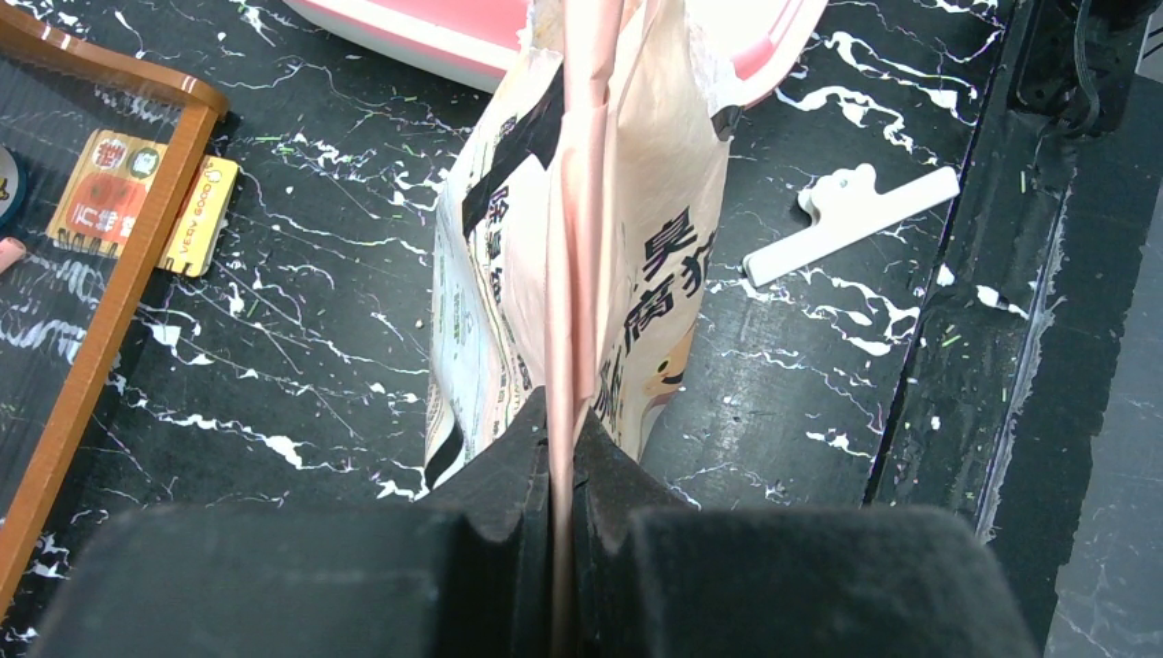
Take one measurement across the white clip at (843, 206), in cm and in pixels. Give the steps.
Real size ~ 4.4 cm
Edge pixels: (829, 175), (858, 239)
Size in pixels = sqrt((858 - 829)**2 + (239 - 175)**2) = 70 px
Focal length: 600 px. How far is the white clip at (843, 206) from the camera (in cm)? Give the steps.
Depth = focal length * real size / size in pixels = 600 * 4.4 / 70 = 37.7 cm
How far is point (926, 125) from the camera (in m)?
0.392
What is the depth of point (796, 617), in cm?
3.0
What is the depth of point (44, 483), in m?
0.346
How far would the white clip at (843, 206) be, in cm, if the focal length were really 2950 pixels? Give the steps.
Depth = focal length * real size / size in pixels = 2950 * 4.4 / 70 = 185.4 cm
